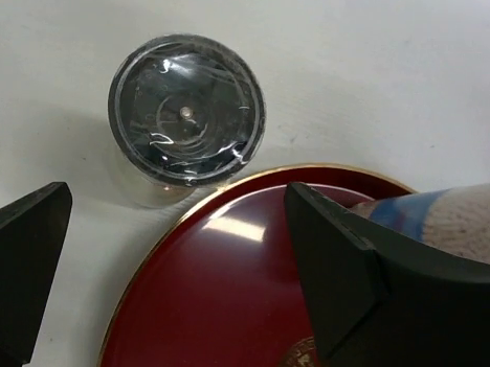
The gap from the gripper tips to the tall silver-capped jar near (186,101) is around 3.5 cm.
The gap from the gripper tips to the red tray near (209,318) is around 15.2 cm.
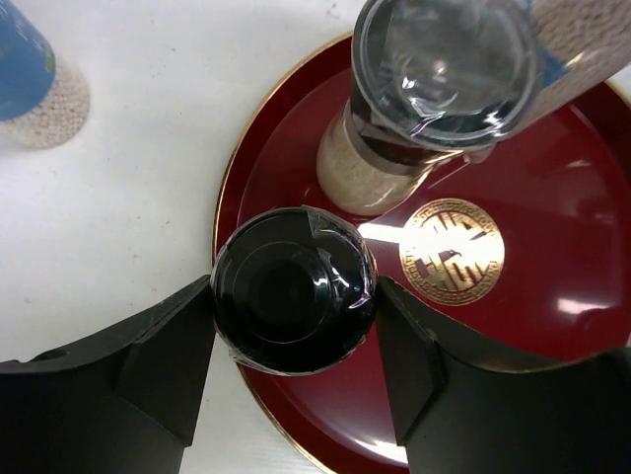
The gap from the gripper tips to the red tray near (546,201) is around 20.6 cm.
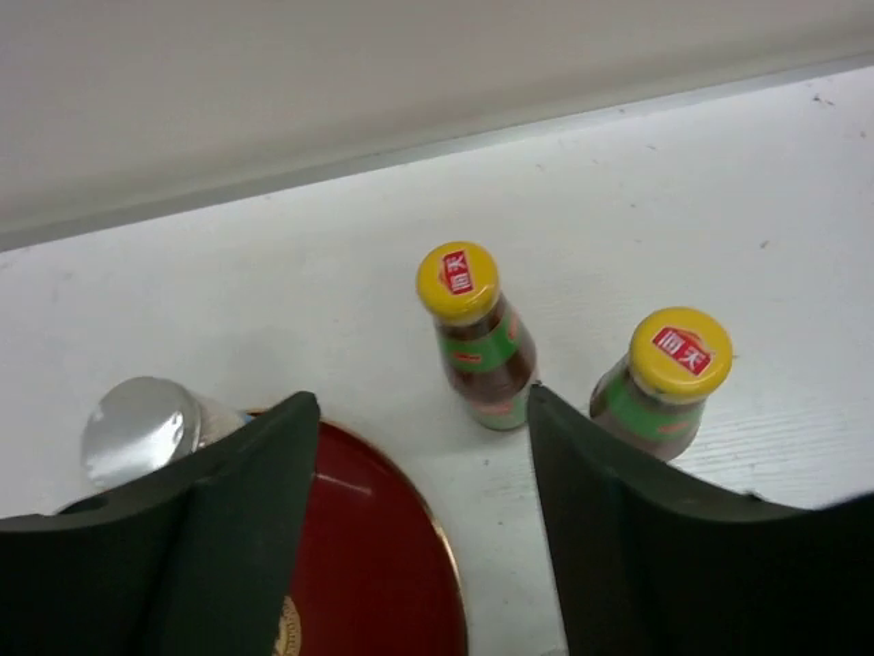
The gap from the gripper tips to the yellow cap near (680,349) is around 9.4 cm.
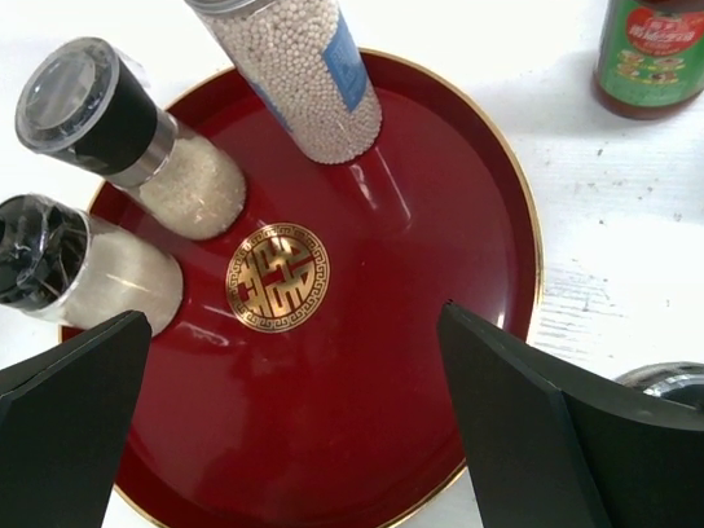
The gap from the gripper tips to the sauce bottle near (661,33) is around 19.8 cm.
